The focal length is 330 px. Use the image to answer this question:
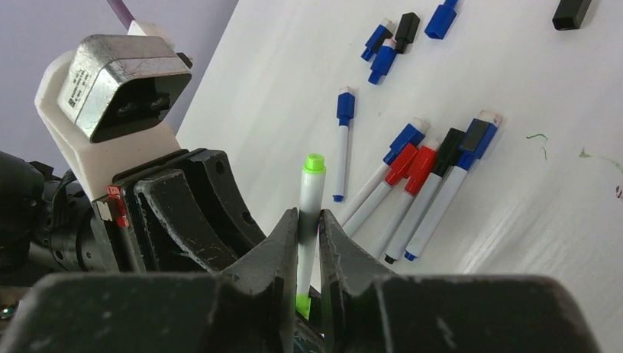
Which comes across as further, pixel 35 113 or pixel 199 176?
pixel 35 113

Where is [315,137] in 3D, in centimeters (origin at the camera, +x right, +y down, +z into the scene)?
(0.4, -4.0, 34.6)

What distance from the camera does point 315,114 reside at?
1.171 ft

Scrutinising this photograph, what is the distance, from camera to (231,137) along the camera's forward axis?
0.49 metres

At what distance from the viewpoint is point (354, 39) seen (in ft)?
1.13

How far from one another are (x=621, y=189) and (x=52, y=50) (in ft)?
2.40

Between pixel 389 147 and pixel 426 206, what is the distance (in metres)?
0.06

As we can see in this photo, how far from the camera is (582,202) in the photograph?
0.558 feet

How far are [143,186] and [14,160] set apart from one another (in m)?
0.09

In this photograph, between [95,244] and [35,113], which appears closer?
[95,244]

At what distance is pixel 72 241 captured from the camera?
180 mm

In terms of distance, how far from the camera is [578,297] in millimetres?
161

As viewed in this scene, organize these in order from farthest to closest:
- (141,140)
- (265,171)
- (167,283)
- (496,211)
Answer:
(265,171), (496,211), (141,140), (167,283)

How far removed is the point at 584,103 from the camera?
0.597 ft

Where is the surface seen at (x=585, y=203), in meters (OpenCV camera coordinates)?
(0.143, 0.014, 0.169)

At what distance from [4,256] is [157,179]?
0.414ft

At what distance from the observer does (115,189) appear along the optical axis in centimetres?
14.4

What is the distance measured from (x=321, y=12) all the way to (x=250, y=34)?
18.9 cm

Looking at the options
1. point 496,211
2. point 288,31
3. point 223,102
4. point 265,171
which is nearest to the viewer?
point 496,211

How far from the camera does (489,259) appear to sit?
195 mm

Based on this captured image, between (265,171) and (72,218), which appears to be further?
(265,171)

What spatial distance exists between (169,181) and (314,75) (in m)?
0.27

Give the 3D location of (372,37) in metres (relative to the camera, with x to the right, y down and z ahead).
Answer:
(0.057, -0.129, 0.307)
